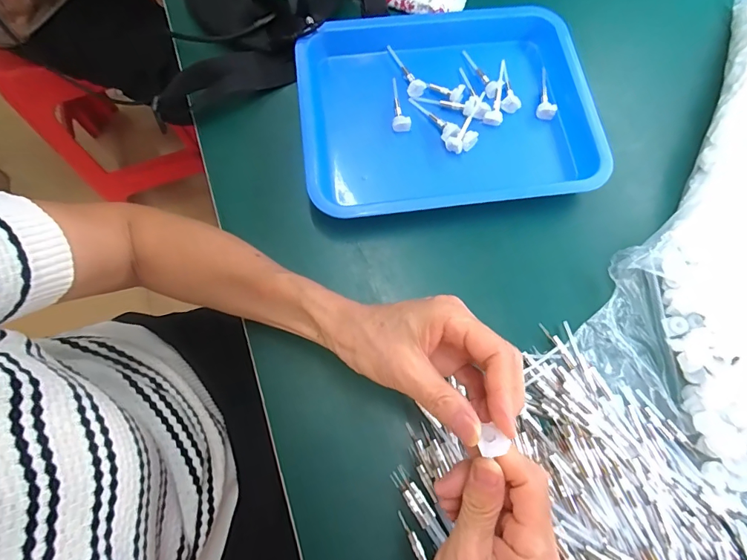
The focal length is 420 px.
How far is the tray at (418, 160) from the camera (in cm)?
41.7
